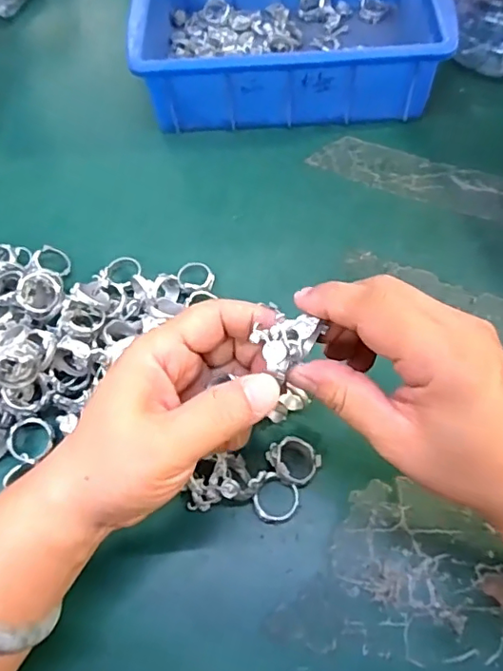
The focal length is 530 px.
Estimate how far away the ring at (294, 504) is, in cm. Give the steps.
Opposite edges: (289, 482), (266, 523)
Physical size ≈ 2.6 cm
Size in pixels = √((289 − 266)² + (523 − 482)²) = 47 px
Distance from the camera = focal length × physical size / size in pixels = 530 × 2.6 / 47 = 29.3 cm
